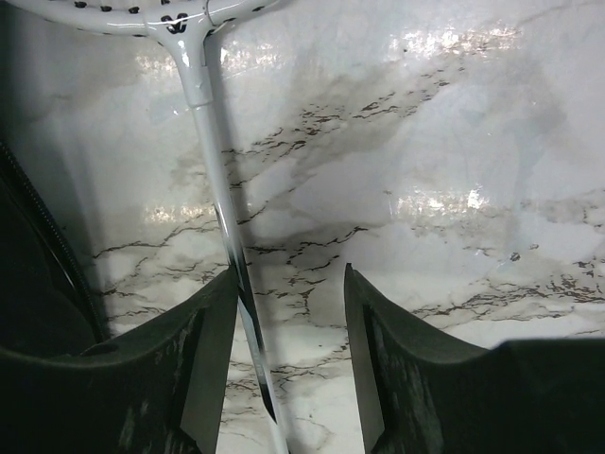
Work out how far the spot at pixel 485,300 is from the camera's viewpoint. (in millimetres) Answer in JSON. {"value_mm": 161}
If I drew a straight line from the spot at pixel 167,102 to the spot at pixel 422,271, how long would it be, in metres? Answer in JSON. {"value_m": 0.121}
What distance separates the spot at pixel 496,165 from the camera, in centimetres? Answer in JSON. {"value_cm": 13.6}
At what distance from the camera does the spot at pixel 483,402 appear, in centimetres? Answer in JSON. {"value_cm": 4.1}
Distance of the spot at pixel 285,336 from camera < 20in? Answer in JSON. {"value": true}
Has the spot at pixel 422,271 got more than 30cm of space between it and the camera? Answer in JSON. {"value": false}
